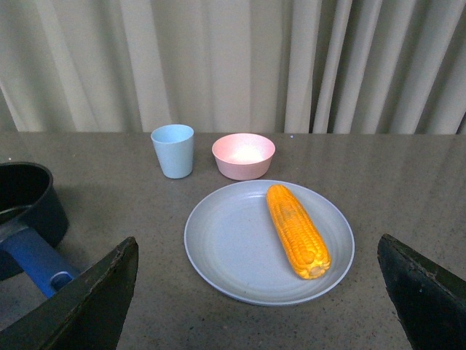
**Question:** which way to nudge the arm for the pot handle, left or right
**Answer:** left

**Question:** To center the corn on the gripper's axis, what sideways and vertical motion is required?
**Answer:** 7.5 cm to the right; 17.1 cm down

**Question:** Compute the lateral displacement of the plate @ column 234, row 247 from the center of the fingertips.
**Answer:** 0.7 cm to the left

**Question:** how far is the corn in front of gripper along the direction its pointing
**Answer:** 17.8 cm

**Question:** Estimate how much forward motion is left before the fingertips draw level with the plate.
**Answer:** 22.2 cm

